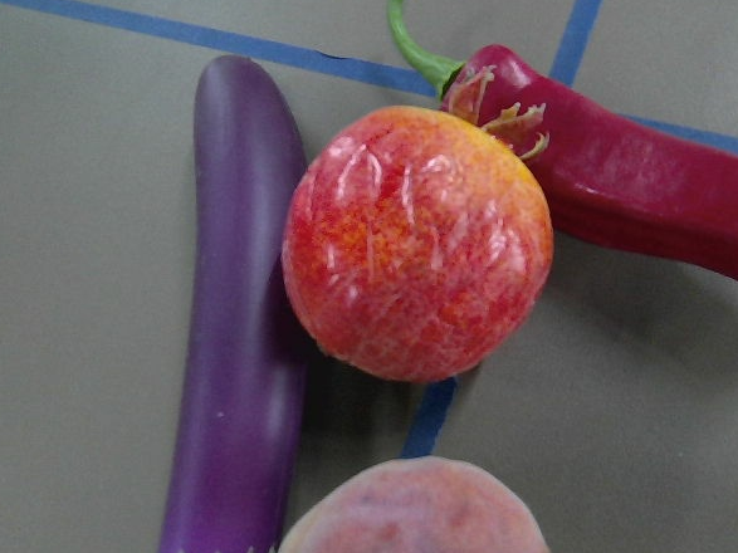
Okay, the point at column 96, row 301 versus the point at column 679, row 469: which one's closer to the camera?
Answer: point at column 679, row 469
Okay, the point at column 267, row 463 versus the point at column 501, row 23: which one's closer to the camera?
Answer: point at column 267, row 463
Okay, the point at column 629, row 484 versus the point at column 419, row 279: which one's closer to the camera?
Answer: point at column 419, row 279
Checking: how far is the point at column 372, row 199 from my camera right now, in cm? Leave out the unit.
Answer: 14.2
